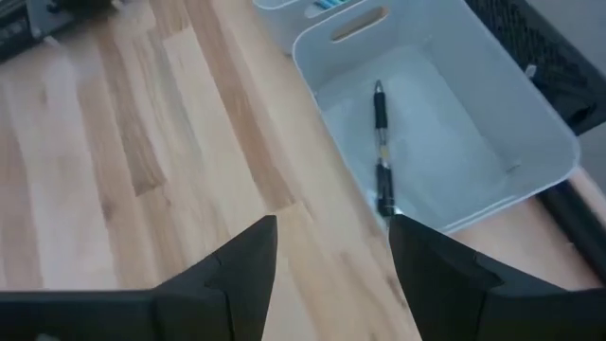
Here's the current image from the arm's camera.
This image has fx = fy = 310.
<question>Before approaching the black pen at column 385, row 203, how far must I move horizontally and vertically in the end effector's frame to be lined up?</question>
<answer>right: 6.5 cm / down: 7.1 cm</answer>
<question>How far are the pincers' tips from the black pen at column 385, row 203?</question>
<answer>roughly 18.7 cm</answer>
